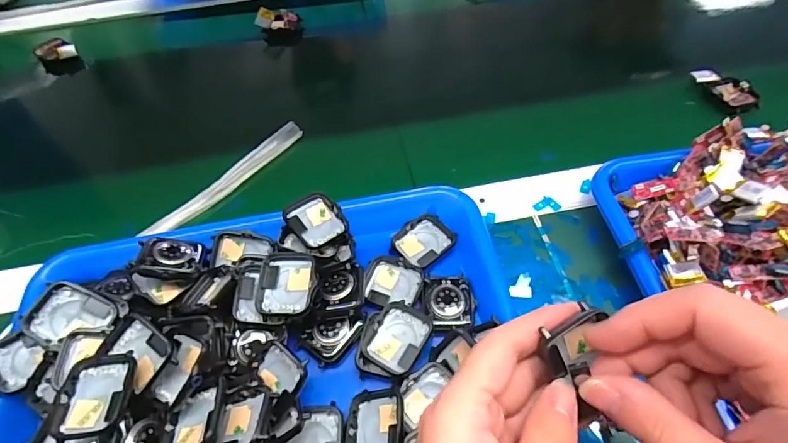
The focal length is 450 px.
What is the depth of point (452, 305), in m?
0.315
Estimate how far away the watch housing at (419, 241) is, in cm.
35.1
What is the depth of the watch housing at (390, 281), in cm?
33.0
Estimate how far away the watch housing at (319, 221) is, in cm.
33.3
